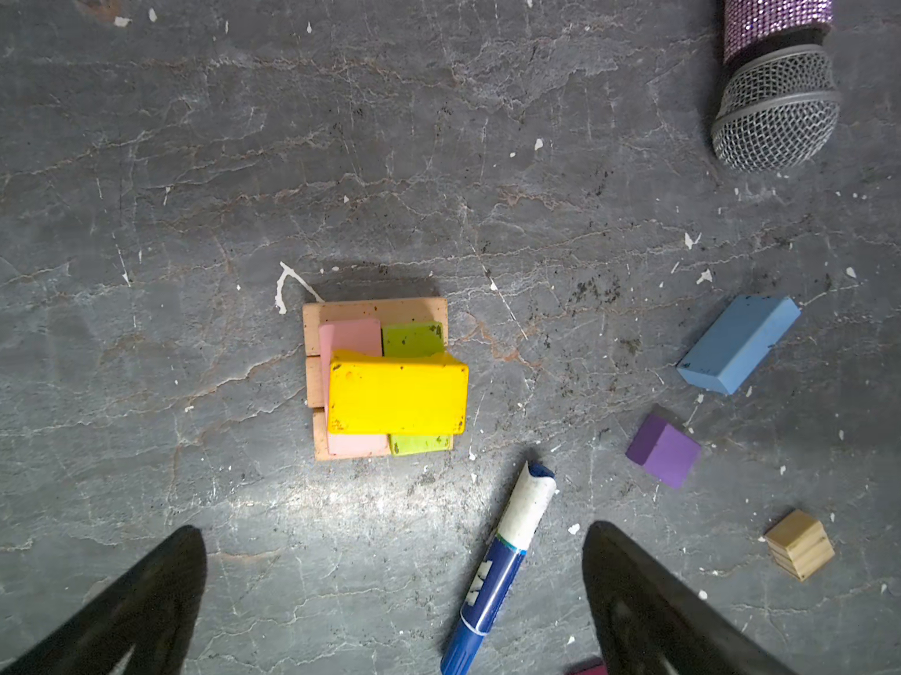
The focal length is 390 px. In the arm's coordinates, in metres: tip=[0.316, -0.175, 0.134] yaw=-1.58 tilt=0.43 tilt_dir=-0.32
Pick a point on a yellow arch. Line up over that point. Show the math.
Yellow arch: pixel (396, 394)
Where the gripper would land: (363, 429)
Gap right in the image ≈ 0.012 m
Gap up in the image ≈ 0.022 m
Image right, in the arm's axes = (cos(yaw), sin(yaw)) = (cos(-1.58), sin(-1.58)) = (-0.009, -1.000)
Image up, in the arm's axes = (-sin(yaw), cos(yaw)) = (1.000, -0.009)
Move = gap right × image right + gap up × image up = 0.012 × (-0.009, -1.000) + 0.022 × (1.000, -0.009) = (0.022, -0.012) m
Target = tip + move = (0.316, -0.175) + (0.022, -0.012) = (0.338, -0.187) m
Length of the move = √(0.022² + (-0.012)²) = 0.025 m
Lined up before moving (within 0.02 m)? 0.025 ≥ 0.02, so no
